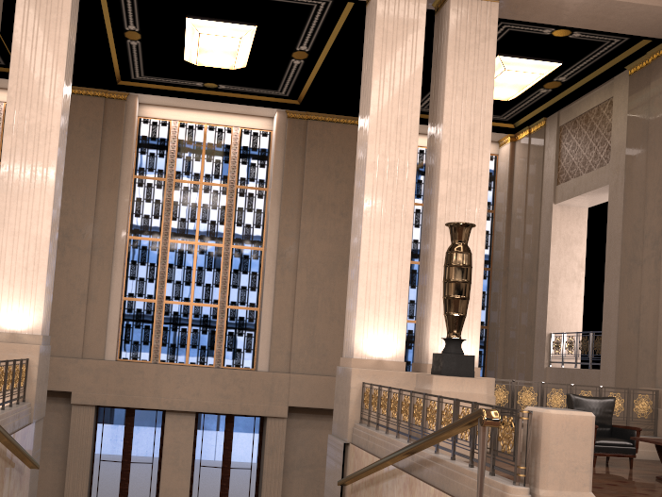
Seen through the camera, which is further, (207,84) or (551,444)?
(207,84)

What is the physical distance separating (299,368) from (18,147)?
8.71 m

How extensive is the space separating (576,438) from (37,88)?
804 cm

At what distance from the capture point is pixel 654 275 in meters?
13.1

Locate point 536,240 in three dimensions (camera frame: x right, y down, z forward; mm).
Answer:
(4226, -160, 17560)

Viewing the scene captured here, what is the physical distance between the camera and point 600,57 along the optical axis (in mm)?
14764

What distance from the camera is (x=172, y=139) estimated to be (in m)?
18.3

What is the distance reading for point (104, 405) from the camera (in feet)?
55.6

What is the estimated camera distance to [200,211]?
1824 cm

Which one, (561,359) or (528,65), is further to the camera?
(561,359)

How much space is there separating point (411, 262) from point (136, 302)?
20.4ft

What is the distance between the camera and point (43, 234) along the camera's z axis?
34.3 ft

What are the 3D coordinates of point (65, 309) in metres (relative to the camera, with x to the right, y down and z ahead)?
(-5.48, 1.26, 16.80)

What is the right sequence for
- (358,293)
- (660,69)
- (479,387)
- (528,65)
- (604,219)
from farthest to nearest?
(604,219)
(528,65)
(660,69)
(358,293)
(479,387)

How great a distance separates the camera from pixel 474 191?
11.6 meters

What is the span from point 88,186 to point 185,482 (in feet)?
21.3

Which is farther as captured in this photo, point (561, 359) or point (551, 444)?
point (561, 359)

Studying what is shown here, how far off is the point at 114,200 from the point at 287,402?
5.57 meters

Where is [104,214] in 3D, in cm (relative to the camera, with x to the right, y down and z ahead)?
(-475, -71, 1722)

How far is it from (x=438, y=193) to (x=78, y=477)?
31.7ft

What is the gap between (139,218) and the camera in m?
18.0

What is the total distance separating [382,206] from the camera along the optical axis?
11.4m

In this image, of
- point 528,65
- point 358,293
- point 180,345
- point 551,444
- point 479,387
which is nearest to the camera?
point 551,444
